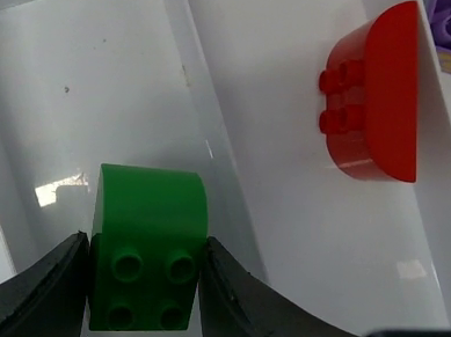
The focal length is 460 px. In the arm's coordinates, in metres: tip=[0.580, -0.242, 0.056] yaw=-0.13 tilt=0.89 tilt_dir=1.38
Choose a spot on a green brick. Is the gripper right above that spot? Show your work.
Green brick: at (151, 224)
Going straight down, the gripper lands at: (142, 243)
Gap right in the image ≈ 0.002 m
Gap up in the image ≈ 0.008 m
Image right, in the arm's axes = (cos(yaw), sin(yaw)) = (cos(-0.13), sin(-0.13)) = (0.992, -0.130)
Image up, in the arm's axes = (-sin(yaw), cos(yaw)) = (0.130, 0.992)
Move = gap right × image right + gap up × image up = 0.002 × (0.992, -0.130) + 0.008 × (0.130, 0.992) = (0.003, 0.008) m
New position = tip + move = (0.580, -0.242) + (0.003, 0.008) = (0.583, -0.234) m
Distance to move = √(0.003² + 0.008²) = 0.009 m
Lined up (within 0.02 m)? 0.009 < 0.02, so yes
